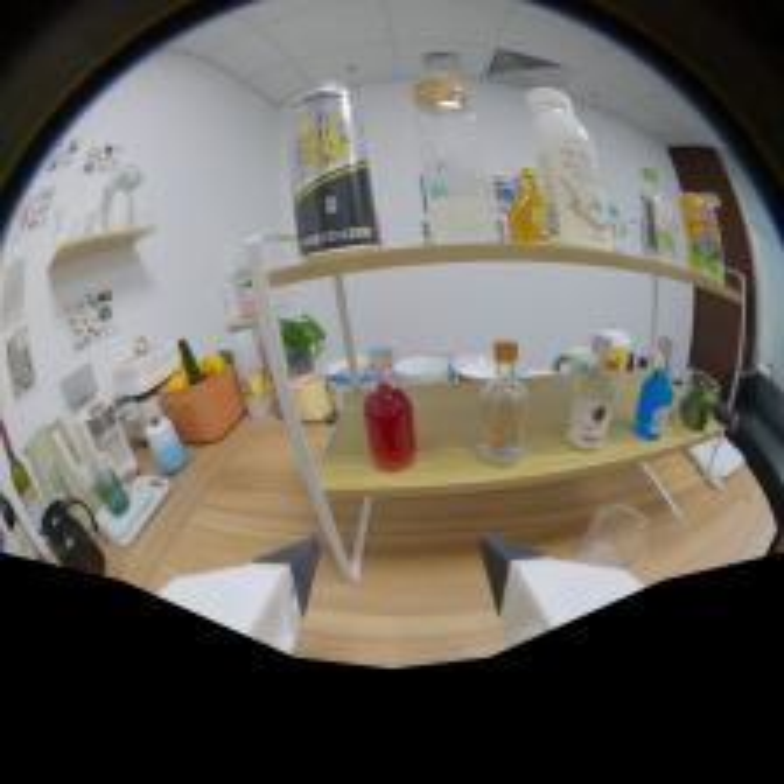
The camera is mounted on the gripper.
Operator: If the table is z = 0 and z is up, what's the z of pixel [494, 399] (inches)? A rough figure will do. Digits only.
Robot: 9
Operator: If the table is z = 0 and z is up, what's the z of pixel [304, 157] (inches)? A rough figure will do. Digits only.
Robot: 16
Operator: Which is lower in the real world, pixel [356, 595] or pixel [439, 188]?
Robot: pixel [356, 595]
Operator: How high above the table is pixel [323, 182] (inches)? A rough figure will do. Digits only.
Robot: 15
